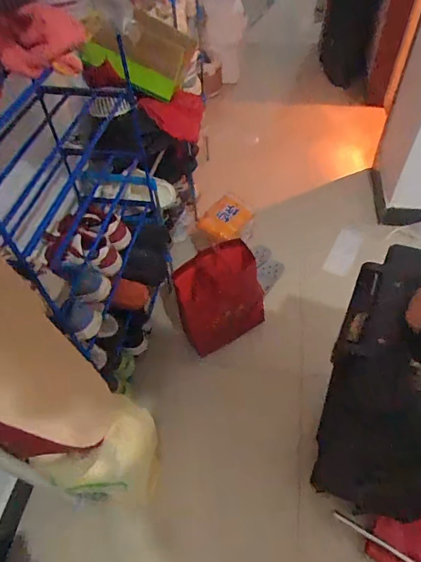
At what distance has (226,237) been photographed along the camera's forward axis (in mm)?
1647

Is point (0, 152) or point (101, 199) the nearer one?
point (0, 152)

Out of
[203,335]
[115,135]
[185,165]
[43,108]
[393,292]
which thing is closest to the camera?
[393,292]

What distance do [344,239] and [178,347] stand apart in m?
0.93

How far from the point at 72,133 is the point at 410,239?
148.6 cm

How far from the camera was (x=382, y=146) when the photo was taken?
6.526 ft

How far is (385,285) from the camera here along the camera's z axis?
0.71 metres

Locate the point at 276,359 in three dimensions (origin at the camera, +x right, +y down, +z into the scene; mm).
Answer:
(260, 310, 1492)

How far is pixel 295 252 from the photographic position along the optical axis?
1.72m

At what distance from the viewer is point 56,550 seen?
106.2 cm

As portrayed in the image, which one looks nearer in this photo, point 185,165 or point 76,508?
point 76,508

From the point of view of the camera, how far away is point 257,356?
4.946 ft

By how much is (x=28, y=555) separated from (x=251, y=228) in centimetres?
134.7

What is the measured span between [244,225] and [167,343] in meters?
0.63

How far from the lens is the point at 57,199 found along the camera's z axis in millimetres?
1126

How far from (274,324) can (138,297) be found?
0.64m

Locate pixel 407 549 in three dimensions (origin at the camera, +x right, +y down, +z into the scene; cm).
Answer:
(51.5, 70.4, 97.1)

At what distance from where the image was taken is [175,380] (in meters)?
1.38

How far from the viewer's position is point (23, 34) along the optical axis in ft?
2.16

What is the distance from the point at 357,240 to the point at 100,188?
1.13 meters

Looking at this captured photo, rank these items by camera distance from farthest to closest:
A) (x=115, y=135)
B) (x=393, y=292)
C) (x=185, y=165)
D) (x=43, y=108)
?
1. (x=185, y=165)
2. (x=115, y=135)
3. (x=43, y=108)
4. (x=393, y=292)

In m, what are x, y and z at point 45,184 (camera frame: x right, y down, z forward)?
(-0.451, -0.263, 1.078)

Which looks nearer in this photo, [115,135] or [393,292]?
[393,292]
